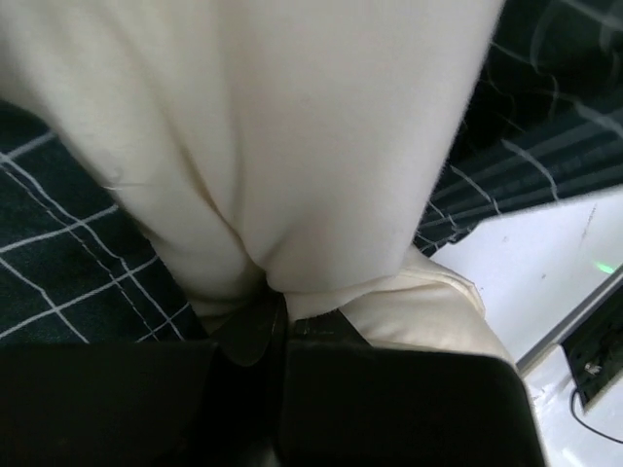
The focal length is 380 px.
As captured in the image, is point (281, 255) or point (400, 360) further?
point (281, 255)

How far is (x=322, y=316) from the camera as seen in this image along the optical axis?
97 millimetres

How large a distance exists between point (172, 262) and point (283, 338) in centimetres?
6.4

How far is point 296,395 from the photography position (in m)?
0.03

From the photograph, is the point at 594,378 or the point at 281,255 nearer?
the point at 281,255

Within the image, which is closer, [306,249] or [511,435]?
[511,435]

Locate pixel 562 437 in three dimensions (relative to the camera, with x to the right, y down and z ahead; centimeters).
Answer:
(24.7, 19.8, 37.3)

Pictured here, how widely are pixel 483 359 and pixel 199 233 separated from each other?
10.9cm

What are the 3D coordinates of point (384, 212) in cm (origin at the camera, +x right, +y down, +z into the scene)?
(2.2, -0.7, 11.5)

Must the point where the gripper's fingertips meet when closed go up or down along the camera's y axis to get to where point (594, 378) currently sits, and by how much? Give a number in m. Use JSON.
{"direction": "down", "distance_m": 0.116}

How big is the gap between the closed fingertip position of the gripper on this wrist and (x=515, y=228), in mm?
175

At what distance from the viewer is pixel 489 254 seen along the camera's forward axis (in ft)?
0.82

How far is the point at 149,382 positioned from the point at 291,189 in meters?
0.09

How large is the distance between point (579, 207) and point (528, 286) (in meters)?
0.07

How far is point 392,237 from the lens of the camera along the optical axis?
0.12 metres

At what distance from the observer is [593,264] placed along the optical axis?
300 mm

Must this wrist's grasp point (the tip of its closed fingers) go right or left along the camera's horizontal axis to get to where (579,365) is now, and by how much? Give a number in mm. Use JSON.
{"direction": "right", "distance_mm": 244}

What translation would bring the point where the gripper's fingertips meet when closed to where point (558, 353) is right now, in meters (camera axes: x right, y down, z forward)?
(0.213, 0.081, 0.167)

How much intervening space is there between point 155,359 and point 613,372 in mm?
461

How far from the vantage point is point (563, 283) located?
0.29m

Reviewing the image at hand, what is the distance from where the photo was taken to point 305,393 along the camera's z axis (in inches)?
1.24

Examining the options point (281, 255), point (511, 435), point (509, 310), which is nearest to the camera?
point (511, 435)

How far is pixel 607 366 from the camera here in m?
0.35

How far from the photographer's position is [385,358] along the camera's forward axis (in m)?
0.03

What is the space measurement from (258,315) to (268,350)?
2.4 centimetres

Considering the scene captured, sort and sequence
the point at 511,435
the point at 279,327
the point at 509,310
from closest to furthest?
the point at 511,435 < the point at 279,327 < the point at 509,310

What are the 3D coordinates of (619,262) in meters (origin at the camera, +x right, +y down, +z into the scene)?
(0.255, 0.021, 0.314)
